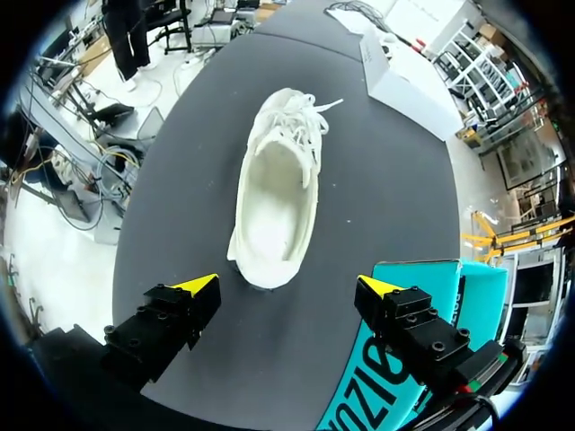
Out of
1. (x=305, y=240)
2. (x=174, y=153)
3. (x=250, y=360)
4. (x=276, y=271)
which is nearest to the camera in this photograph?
(x=276, y=271)

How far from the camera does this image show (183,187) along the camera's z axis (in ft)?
0.813

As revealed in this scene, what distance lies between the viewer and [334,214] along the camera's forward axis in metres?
0.281

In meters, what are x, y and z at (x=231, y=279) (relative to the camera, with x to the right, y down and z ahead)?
(-0.076, 0.090, 0.233)

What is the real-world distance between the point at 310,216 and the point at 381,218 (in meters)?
0.175

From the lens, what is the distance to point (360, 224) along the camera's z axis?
0.286 m

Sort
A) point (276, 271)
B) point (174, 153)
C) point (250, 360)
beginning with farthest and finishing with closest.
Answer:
point (174, 153) → point (250, 360) → point (276, 271)

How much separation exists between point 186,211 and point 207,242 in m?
0.055

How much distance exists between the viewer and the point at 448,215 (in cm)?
34.3

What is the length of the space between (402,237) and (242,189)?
0.948 feet

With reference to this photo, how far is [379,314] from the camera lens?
73mm

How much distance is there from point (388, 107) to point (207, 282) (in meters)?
0.510

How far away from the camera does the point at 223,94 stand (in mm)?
298

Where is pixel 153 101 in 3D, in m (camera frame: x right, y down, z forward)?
(-1.111, -0.908, 1.062)

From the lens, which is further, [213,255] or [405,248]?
[405,248]

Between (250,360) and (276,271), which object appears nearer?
(276,271)

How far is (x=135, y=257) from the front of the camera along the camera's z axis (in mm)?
210

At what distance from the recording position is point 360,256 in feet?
0.899

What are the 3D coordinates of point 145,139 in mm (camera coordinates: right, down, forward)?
(-758, -381, 739)

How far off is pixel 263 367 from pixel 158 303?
240 millimetres

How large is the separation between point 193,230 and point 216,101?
23.7 cm

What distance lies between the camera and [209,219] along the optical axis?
245 mm

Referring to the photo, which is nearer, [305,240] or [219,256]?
[305,240]
